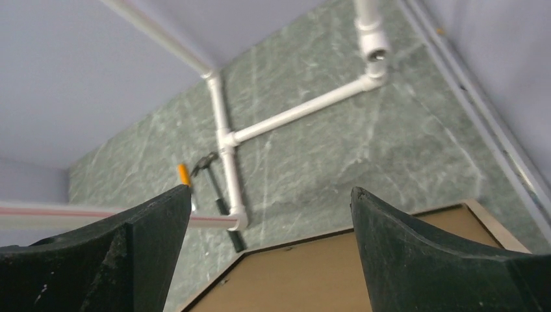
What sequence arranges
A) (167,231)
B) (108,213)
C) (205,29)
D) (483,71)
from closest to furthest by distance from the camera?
(167,231), (108,213), (483,71), (205,29)

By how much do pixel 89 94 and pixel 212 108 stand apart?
12.30 inches

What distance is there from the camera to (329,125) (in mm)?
580

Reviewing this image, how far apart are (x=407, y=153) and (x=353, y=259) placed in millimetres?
223

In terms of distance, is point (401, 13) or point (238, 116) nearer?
point (401, 13)

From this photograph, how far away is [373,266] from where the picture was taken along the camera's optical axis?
0.357 feet

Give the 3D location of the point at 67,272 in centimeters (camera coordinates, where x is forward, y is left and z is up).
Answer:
(6.3, 4.8, -2.7)

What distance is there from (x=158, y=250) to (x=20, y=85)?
0.775 meters

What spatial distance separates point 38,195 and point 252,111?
2.511 ft

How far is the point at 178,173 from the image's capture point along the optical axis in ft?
2.407

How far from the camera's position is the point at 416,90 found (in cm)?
52.1

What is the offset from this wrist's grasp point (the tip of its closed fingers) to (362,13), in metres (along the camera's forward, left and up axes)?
(0.226, -0.115, 0.207)

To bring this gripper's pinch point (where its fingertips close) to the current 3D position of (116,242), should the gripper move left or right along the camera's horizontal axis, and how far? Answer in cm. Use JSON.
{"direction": "left", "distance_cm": 4.2}

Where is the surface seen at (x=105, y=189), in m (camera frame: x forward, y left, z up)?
(0.849, 0.532, -0.105)

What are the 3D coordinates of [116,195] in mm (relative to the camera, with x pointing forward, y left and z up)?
(820, 481, -121)

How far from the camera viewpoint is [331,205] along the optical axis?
541 millimetres

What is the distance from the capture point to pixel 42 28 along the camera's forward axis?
0.532 metres

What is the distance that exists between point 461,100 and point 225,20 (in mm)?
508

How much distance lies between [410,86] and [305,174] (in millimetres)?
262

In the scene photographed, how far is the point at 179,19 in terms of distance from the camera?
1.958 feet

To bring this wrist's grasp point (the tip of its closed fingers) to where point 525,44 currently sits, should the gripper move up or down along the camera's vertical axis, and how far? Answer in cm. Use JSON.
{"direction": "up", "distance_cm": 15.6}

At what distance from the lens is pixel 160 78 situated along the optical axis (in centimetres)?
73.7

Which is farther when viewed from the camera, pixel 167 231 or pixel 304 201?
pixel 304 201

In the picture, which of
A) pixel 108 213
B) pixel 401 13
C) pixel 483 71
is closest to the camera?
pixel 108 213

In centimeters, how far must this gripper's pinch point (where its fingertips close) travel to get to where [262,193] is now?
46.9

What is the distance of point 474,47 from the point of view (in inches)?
18.22

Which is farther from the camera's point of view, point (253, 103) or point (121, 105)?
point (121, 105)
